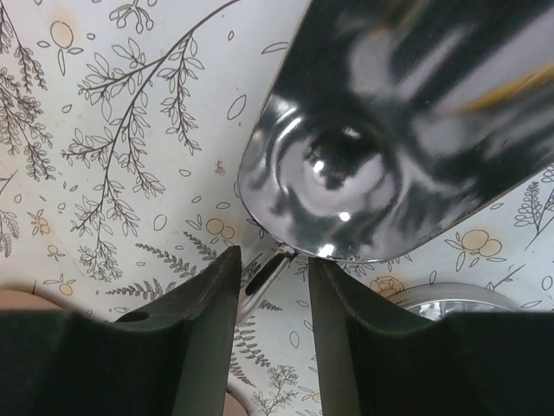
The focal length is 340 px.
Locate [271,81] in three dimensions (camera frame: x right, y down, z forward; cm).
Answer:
(-0.2, -4.6, 12.1)

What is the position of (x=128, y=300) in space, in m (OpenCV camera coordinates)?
(-0.082, 0.049, 0.186)

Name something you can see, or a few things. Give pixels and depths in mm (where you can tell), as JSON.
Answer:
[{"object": "metal scoop", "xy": [390, 147]}, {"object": "round metal lid", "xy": [451, 298], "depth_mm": 141}]

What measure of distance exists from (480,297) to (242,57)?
133 mm

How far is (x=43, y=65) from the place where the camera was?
13.2cm

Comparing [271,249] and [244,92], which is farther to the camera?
[271,249]

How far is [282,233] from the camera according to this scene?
0.389 ft

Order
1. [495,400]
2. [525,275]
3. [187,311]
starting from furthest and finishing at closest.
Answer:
[525,275] → [187,311] → [495,400]

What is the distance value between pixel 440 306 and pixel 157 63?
0.15 metres

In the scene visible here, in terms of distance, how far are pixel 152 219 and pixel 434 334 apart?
0.14 meters

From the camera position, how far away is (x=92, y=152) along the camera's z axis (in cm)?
14.6

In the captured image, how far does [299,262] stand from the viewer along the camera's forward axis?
0.15m

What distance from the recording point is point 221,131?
132mm

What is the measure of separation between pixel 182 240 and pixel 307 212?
0.07m

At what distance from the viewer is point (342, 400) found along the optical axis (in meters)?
0.08

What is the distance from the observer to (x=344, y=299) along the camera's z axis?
8.7 cm

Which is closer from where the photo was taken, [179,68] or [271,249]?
[179,68]

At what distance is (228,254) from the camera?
0.13m
